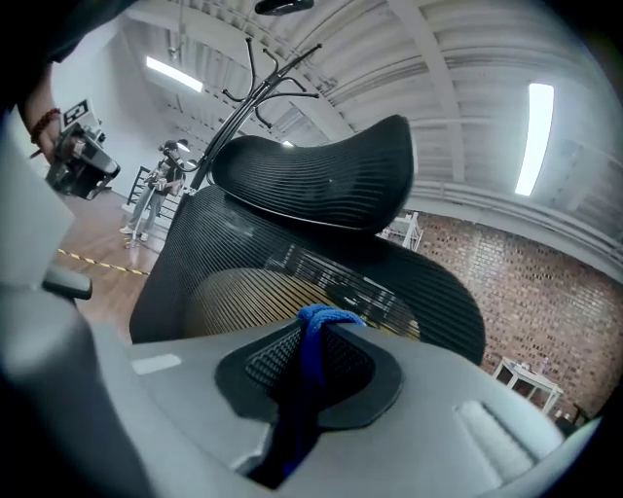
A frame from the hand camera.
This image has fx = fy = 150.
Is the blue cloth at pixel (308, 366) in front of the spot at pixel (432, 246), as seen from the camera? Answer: Yes.
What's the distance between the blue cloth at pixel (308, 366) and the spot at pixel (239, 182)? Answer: The estimated distance from the spot at pixel (239, 182) to the blue cloth at pixel (308, 366) is 28.9 centimeters.
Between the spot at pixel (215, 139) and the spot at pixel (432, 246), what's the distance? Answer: The actual distance between the spot at pixel (215, 139) and the spot at pixel (432, 246) is close to 278.5 centimeters.
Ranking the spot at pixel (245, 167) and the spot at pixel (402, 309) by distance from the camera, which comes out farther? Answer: Of the spot at pixel (245, 167) and the spot at pixel (402, 309), the more distant from the viewpoint is the spot at pixel (245, 167).
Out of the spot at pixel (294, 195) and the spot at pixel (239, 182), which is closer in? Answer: Looking at the spot at pixel (294, 195) and the spot at pixel (239, 182), what sits nearer the lens is the spot at pixel (294, 195).
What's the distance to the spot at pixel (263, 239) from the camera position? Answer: In camera coordinates, the spot at pixel (263, 239) has a depth of 17.8 centimeters.
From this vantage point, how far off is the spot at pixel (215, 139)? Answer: From where the picture was taken, the spot at pixel (215, 139) is about 36.9 centimeters away.
